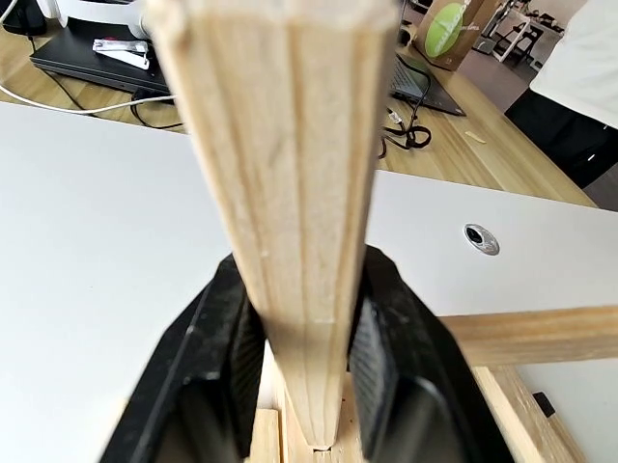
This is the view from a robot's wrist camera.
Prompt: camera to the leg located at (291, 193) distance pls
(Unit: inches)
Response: 1.9 in.

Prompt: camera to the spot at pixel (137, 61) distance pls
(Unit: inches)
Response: 15.9 in.

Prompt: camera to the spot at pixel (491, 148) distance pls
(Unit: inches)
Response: 24.6 in.

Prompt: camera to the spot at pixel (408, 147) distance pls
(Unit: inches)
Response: 20.4 in.

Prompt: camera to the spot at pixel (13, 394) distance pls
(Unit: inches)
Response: 7.0 in.

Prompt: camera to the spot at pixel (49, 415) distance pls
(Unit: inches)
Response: 7.0 in.

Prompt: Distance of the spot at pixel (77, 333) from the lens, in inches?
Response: 8.2 in.

